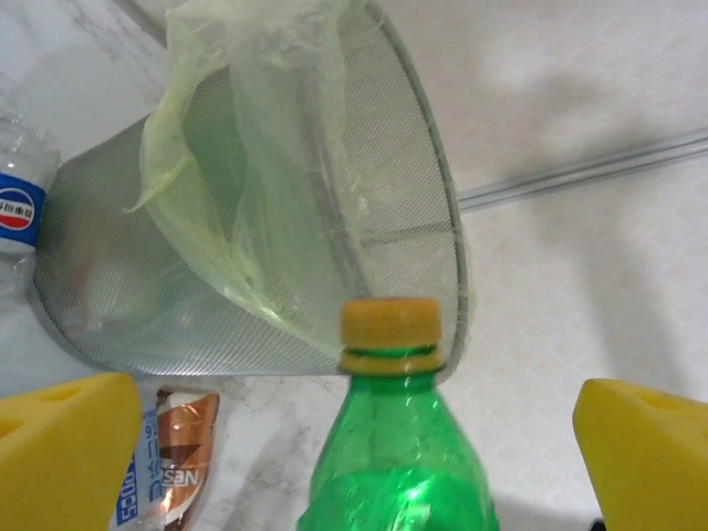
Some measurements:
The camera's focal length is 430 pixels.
Query: Suppose the brown-labelled bottle at (x=177, y=454) and the yellow cap at (x=389, y=332) swapped positions. From the camera's view, which side of the brown-labelled bottle at (x=177, y=454) would the yellow cap at (x=389, y=332) sit on, left or right?
Result: left
Query: Which would be the incorrect pick if the instruction was 'take the one on the right in this view', the brown-labelled bottle at (x=177, y=454) or the yellow cap at (x=389, y=332)?
Result: the brown-labelled bottle
